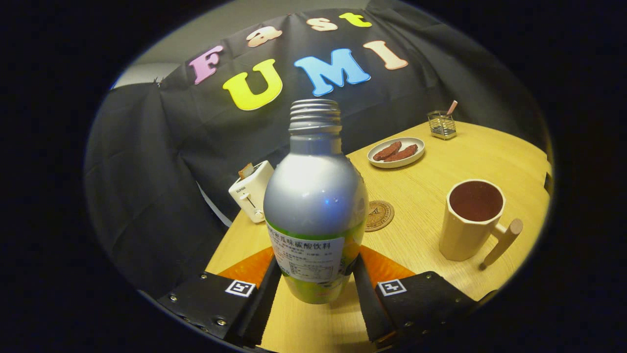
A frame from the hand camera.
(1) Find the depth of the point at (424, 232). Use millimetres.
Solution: Depth: 200 millimetres.
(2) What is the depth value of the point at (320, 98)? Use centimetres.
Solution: About 64.2 centimetres.
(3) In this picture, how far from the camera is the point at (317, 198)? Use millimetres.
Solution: Roughly 74 millimetres from the viewpoint.
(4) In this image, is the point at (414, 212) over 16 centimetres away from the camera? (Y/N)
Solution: Y
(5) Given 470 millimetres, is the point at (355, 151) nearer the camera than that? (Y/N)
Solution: N
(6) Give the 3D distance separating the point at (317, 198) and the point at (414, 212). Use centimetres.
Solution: Straight line: 25.1 centimetres.
